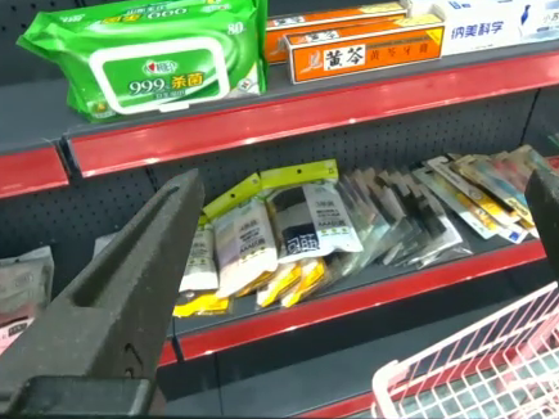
- farther from camera (the orange box at 336,52 vs the green wipes pack at 156,53): orange box
- Euclidean the orange box at 336,52–the green wipes pack at 156,53 (centimetres): 18.4
- physical length of the orange box at 336,52 (centimetres): 17.8
